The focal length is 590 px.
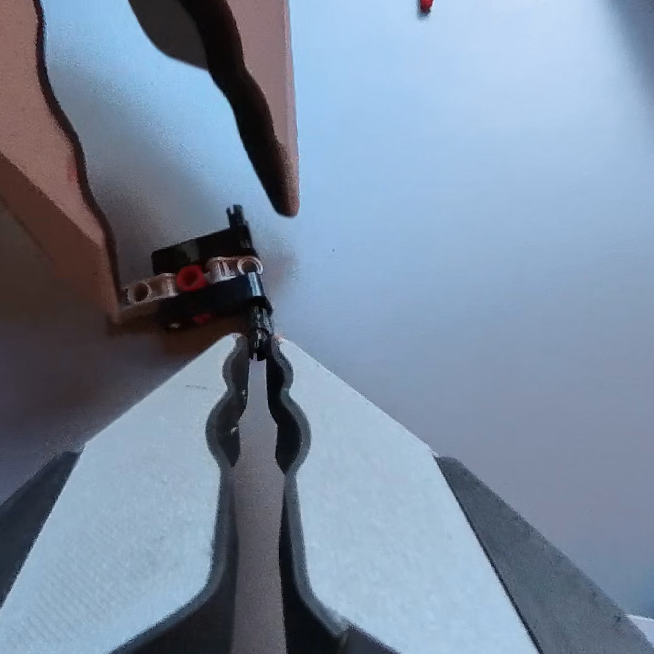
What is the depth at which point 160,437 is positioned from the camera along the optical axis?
0.10 m

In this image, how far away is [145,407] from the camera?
10.4 cm

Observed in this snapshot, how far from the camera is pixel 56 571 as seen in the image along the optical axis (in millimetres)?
68

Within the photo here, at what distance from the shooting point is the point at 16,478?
152mm

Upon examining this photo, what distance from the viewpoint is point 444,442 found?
0.17 m

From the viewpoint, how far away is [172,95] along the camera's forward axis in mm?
214

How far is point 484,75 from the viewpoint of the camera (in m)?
0.23

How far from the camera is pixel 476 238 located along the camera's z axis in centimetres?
19.6

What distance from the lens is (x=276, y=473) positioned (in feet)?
0.52
